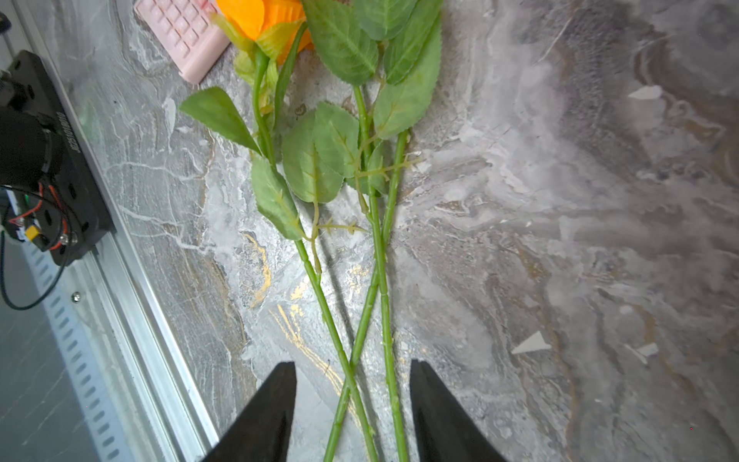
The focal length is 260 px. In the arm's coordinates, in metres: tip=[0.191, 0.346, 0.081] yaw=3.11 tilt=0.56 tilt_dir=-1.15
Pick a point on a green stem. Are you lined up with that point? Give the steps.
Green stem: pixel (363, 328)
Where the gripper would land: (384, 322)
Offset right in the picture ≈ -0.015 m
Offset up in the picture ≈ -0.005 m
Picture right, in the arm's axes = (cos(yaw), sin(yaw)) = (cos(3.11), sin(3.11)) = (-1.000, 0.032)
Picture up, in the arm's axes = (-sin(yaw), cos(yaw)) = (-0.032, -1.000)
Move = offset right × picture right + offset up × picture up = -0.015 × (-1.000, 0.032) + (-0.005) × (-0.032, -1.000) = (0.015, 0.005) m
Target = tip + move = (0.191, 0.346) + (0.015, 0.005) = (0.206, 0.351) m
Length of the move = √(0.015² + 0.005²) = 0.016 m
Lined up (within 0.02 m)? 0.016 < 0.02, so yes
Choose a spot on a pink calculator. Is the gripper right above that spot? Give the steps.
Pink calculator: pixel (193, 41)
Where the gripper would land: (384, 322)
Offset right in the picture ≈ -0.137 m
Offset up in the picture ≈ 0.179 m
Picture right, in the arm's axes = (cos(yaw), sin(yaw)) = (cos(3.11), sin(3.11)) = (-1.000, 0.032)
Picture up, in the arm's axes = (-sin(yaw), cos(yaw)) = (-0.032, -1.000)
Move = offset right × picture right + offset up × picture up = -0.137 × (-1.000, 0.032) + 0.179 × (-0.032, -1.000) = (0.131, -0.183) m
Target = tip + move = (0.191, 0.346) + (0.131, -0.183) = (0.322, 0.163) m
Length of the move = √(0.131² + (-0.183)²) = 0.225 m
Lined up (within 0.02 m)? 0.225 ≥ 0.02, so no
